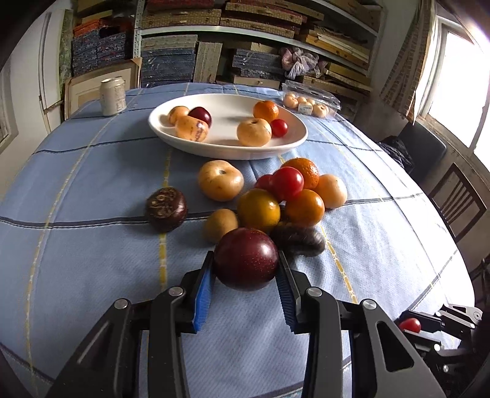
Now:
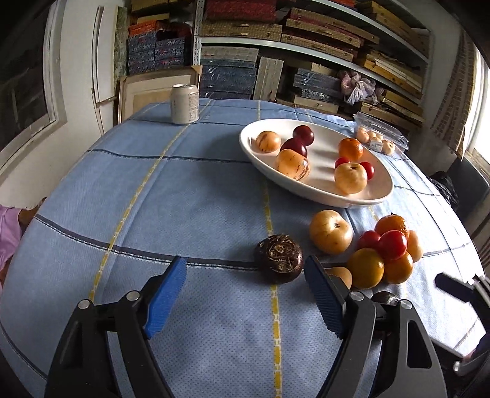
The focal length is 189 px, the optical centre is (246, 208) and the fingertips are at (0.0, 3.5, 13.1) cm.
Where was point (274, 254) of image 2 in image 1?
[156, 203]
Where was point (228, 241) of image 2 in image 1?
[129, 202]
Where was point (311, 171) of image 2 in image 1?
[214, 133]
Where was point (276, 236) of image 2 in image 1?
[162, 189]
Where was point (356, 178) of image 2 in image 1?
[255, 131]
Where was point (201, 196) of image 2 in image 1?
[114, 171]
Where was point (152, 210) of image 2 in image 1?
[76, 190]
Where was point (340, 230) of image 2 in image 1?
[225, 175]
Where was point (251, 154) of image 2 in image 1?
[155, 128]
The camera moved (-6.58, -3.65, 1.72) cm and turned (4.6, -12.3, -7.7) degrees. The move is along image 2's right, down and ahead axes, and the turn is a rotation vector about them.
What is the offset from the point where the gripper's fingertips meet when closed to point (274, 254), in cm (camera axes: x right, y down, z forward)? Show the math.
In image 1: (156, 203)
Lens distortion: too large to triangulate
Estimated depth ~ 14.5 cm
Right of the camera ~ 2.2 cm
Down from the camera ~ 3.7 cm
Offset = (right, down, depth) - fingertips = (2.2, 3.7, 14.5) - (0.0, 3.5, 13.1) = (2.2, 0.2, 1.4) cm
Would closing now pinch that exact spot? maybe
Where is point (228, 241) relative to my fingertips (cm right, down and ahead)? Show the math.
In image 1: (129, 202)
Lens distortion: too large to triangulate
Estimated depth ~ 17.4 cm
Right of the camera = (x - centre x) * depth / focal length = (228 - 246) * 17.4 / 189 = -1.7 cm
Down from the camera = (y - centre y) * depth / focal length = (241 - 208) * 17.4 / 189 = 3.0 cm
Offset = (right, down, depth) - fingertips = (-1.7, 3.0, 17.4) - (0.0, 3.5, 13.1) = (-1.7, -0.5, 4.3) cm
Would closing now pinch that exact spot? no
